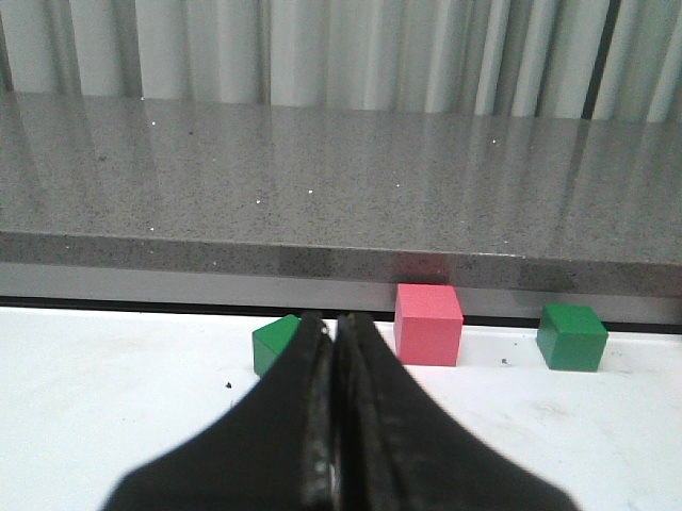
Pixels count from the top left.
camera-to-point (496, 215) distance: 0.643 m
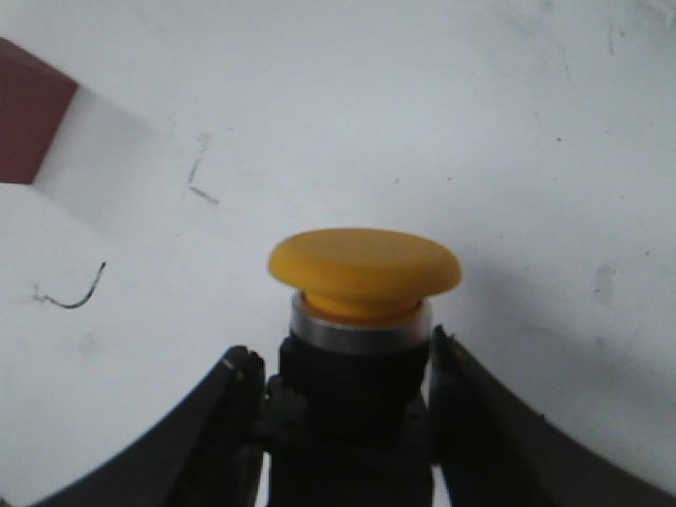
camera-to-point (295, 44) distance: 0.237 m
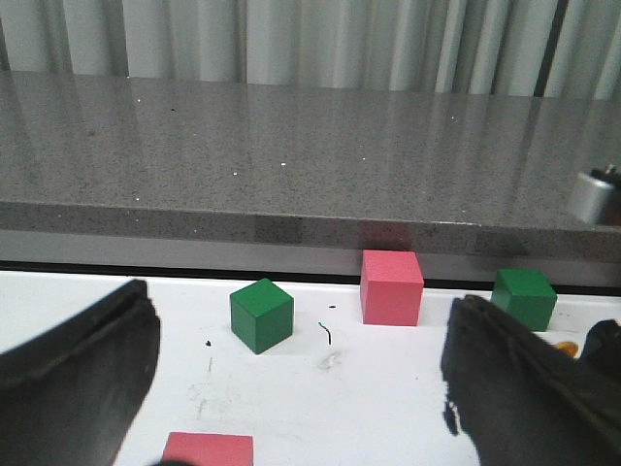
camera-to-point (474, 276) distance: 0.581 m
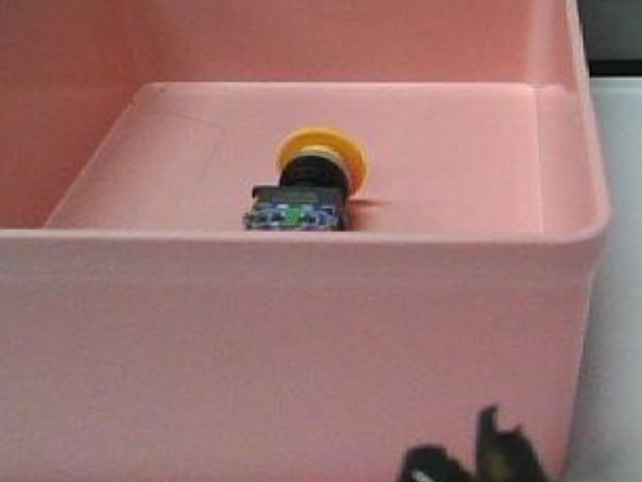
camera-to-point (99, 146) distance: 0.532 m
